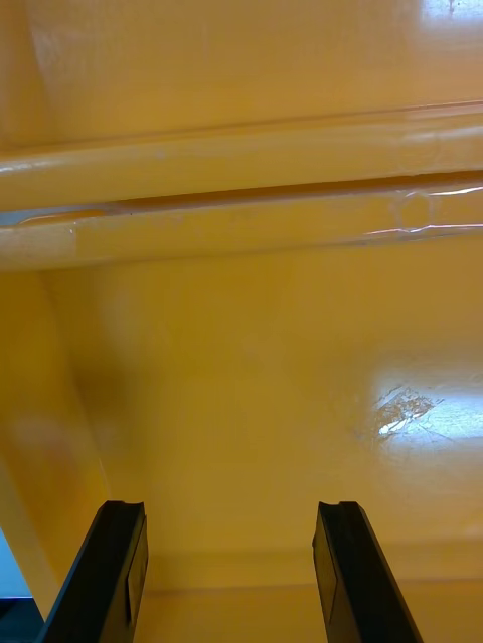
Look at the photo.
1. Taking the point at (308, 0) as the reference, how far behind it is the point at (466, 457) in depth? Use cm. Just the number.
9.2
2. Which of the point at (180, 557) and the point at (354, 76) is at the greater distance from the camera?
point at (180, 557)
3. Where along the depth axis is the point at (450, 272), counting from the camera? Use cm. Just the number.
19.3
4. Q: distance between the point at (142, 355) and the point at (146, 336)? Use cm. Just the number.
1.2
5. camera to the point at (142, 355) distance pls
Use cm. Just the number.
21.4
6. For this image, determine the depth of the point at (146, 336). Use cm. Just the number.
20.9
